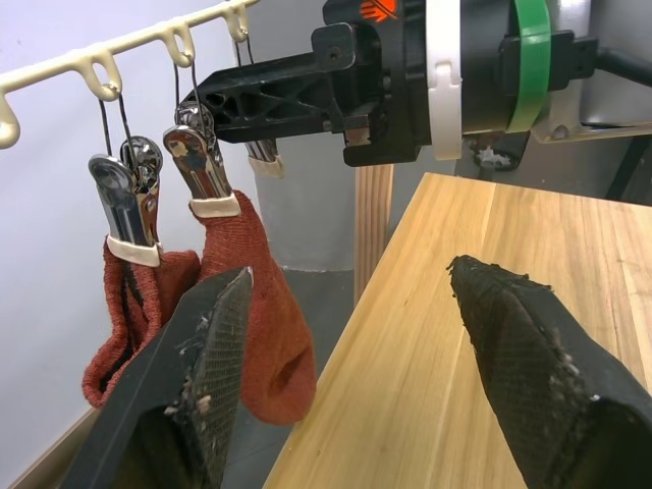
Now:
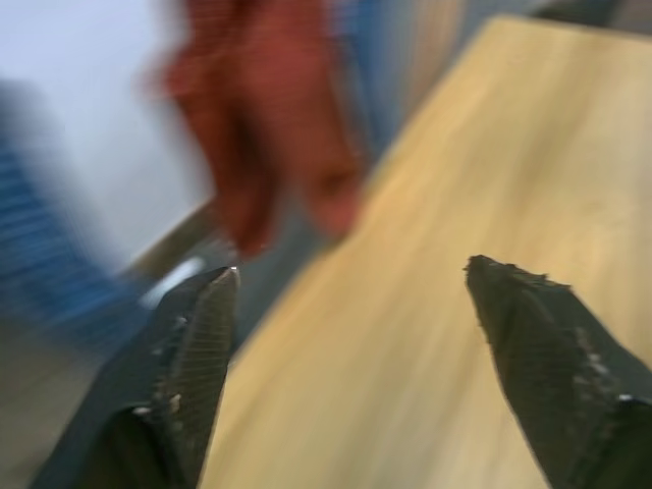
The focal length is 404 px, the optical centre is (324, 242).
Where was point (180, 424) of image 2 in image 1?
on the gripper
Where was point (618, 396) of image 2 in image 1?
on the gripper
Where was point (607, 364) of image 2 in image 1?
on the gripper
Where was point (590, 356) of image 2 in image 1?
on the gripper
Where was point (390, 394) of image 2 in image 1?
out of view
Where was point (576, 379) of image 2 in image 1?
on the gripper
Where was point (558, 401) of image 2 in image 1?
on the gripper
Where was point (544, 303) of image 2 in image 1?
on the gripper
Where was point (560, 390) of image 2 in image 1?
on the gripper
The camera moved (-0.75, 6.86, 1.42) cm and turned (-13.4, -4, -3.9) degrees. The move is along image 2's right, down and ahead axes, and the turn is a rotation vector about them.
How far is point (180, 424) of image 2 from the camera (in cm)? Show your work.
In image 1: it moves with the camera, so can't triangulate
Depth ≈ 6.2 cm
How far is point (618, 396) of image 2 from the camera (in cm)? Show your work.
In image 1: it moves with the camera, so can't triangulate
Depth ≈ 5.7 cm
